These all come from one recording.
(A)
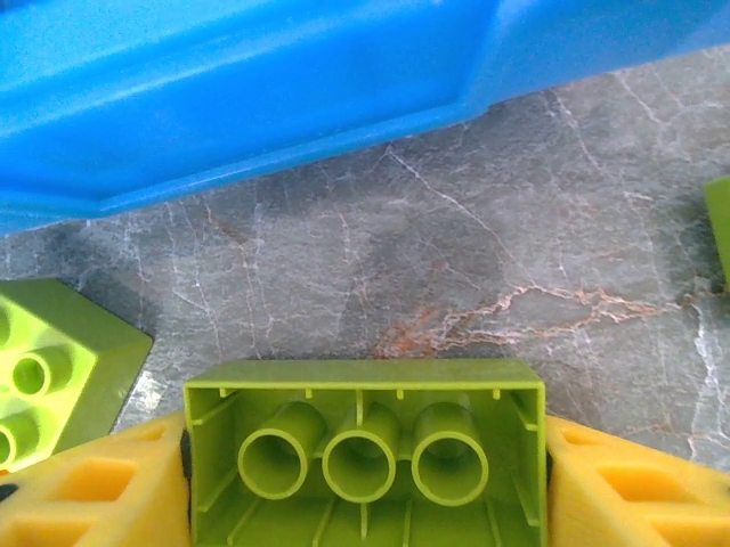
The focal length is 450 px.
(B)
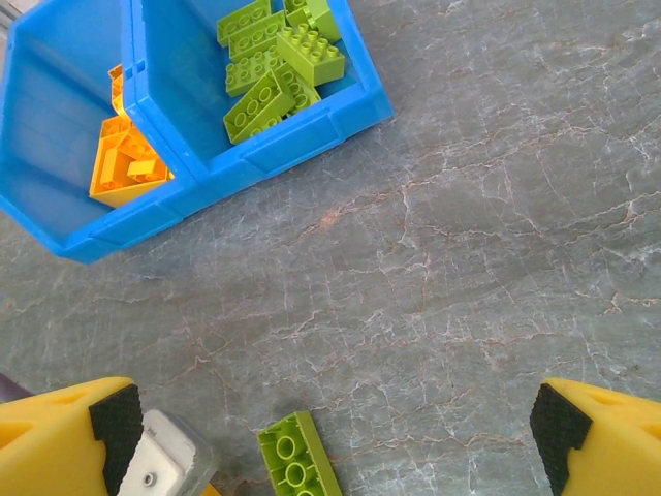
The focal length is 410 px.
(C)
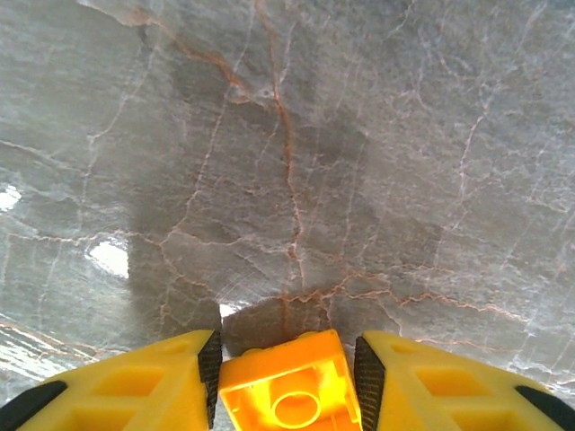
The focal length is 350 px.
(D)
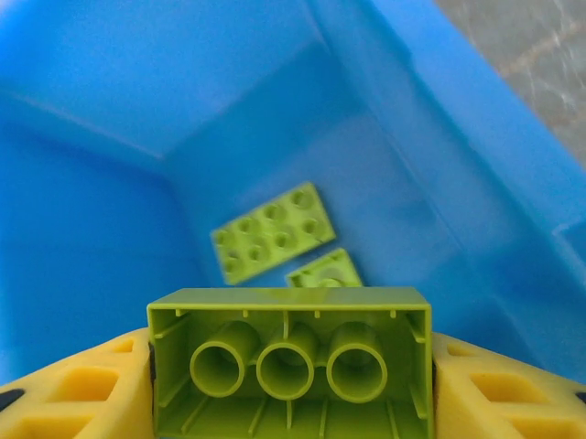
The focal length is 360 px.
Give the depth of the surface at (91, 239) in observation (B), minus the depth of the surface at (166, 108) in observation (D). 137 millimeters.
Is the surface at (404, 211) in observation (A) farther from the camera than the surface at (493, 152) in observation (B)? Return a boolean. False
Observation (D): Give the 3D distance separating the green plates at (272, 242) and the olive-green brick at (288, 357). About 98 millimeters.
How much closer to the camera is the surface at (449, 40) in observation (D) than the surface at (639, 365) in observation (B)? 144 millimeters.
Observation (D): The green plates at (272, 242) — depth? About 182 millimeters.
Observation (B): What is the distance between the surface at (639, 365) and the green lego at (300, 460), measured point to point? About 198 millimeters.
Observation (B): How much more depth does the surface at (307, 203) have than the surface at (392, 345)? About 62 millimeters.
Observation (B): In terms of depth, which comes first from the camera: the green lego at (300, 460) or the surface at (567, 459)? The surface at (567, 459).
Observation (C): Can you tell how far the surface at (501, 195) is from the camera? About 89 millimeters.
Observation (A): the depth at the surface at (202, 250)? About 105 millimeters.
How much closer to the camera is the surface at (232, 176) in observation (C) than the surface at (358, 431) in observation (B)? 176 millimeters.
